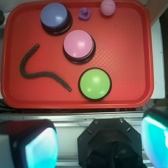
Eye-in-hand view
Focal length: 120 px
Question: Estimate the distance from the camera to the green button at pixel (x=94, y=84).
a: 0.271 m
b: 0.409 m
Answer: a: 0.271 m

Question: How wide should I open the fingers to get around the green button at pixel (x=94, y=84)?
a: 0.078 m
b: 0.110 m
c: 0.055 m
Answer: a: 0.078 m

